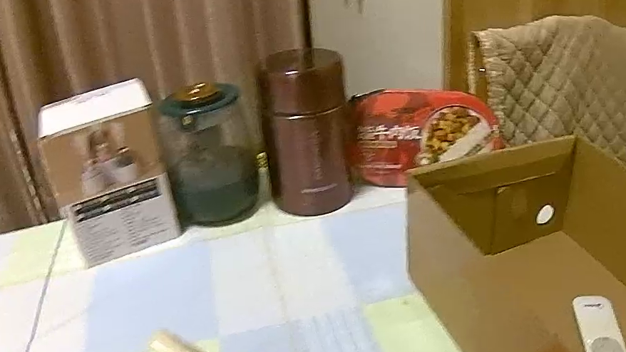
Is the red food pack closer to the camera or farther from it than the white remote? Farther
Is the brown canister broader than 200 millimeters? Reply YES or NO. NO
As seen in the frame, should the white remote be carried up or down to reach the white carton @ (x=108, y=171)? Up
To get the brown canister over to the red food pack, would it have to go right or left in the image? Right
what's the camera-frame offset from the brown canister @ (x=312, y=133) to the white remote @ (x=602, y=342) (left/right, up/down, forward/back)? 280 millimeters to the right; 223 millimeters down; 172 millimeters back
